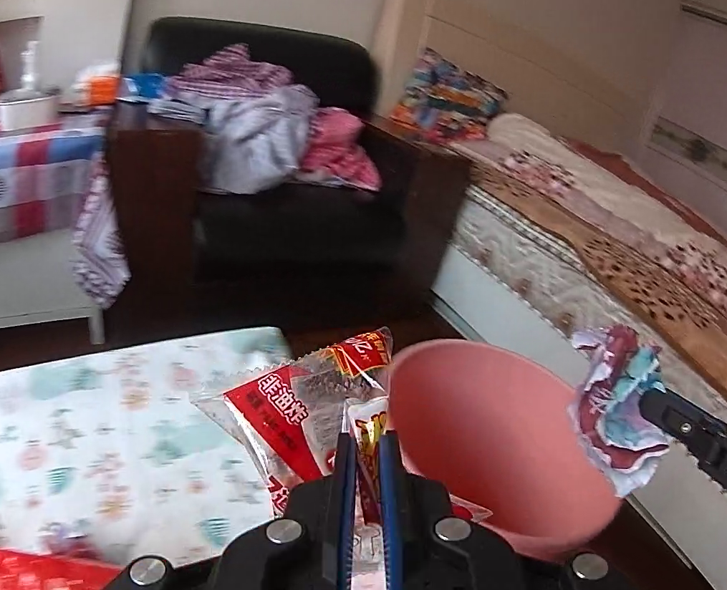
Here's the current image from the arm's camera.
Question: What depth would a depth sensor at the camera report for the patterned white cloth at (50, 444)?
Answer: In this image, the depth of the patterned white cloth at (50, 444) is roughly 24.7 cm.

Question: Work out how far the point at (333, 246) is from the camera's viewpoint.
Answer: The camera is separated from the point at (333, 246) by 108.1 cm.

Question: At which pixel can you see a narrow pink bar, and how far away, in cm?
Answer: No narrow pink bar in view, so I can't say.

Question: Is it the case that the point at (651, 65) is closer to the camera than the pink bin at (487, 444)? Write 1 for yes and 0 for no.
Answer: 0

